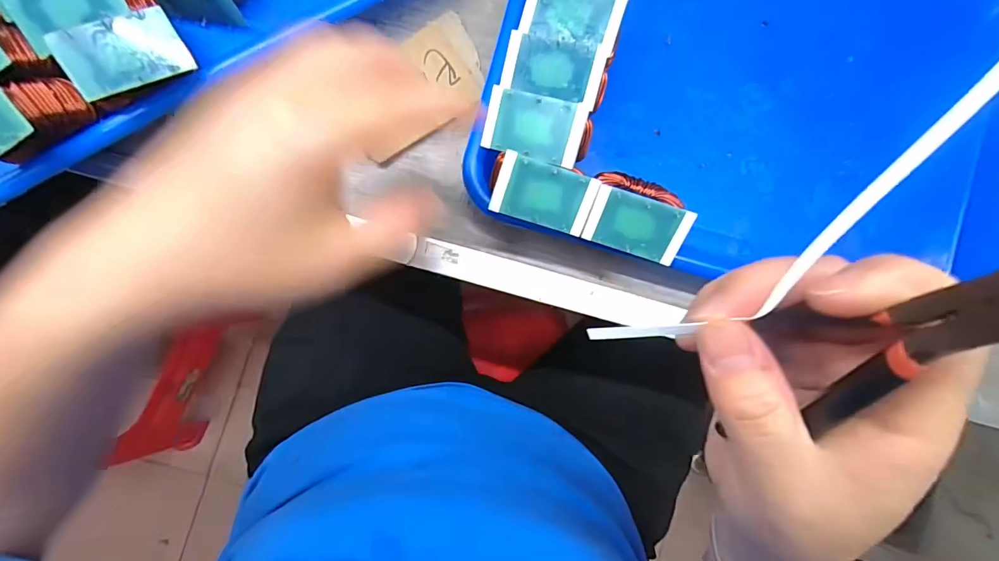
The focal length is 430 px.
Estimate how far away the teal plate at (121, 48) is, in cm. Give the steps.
Edge pixels: (63, 72), (179, 35)
Physical size ≈ 5.8 cm
Size in pixels = √((179 − 63)² + (72 − 35)²) = 122 px
Distance = focal length × physical size / size in pixels = 430 × 5.8 / 122 = 20.4 cm
